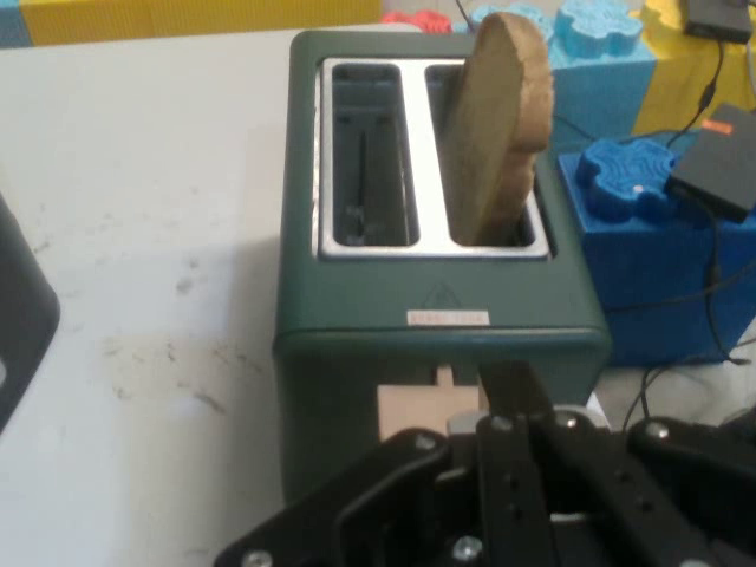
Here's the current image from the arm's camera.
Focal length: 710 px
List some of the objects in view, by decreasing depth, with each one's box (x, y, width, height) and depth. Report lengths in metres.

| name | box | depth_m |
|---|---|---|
| yellow toy block | [633, 0, 123, 133] | 1.147 |
| blue toy block | [549, 0, 107, 148] | 1.131 |
| blue toy block | [558, 139, 198, 227] | 0.910 |
| black plastic object | [669, 104, 87, 118] | 0.871 |
| blue toy block | [0, 0, 32, 48] | 0.864 |
| black plastic object | [0, 196, 60, 236] | 0.407 |
| bread slice | [439, 13, 115, 233] | 0.301 |
| green toaster | [274, 31, 337, 470] | 0.265 |

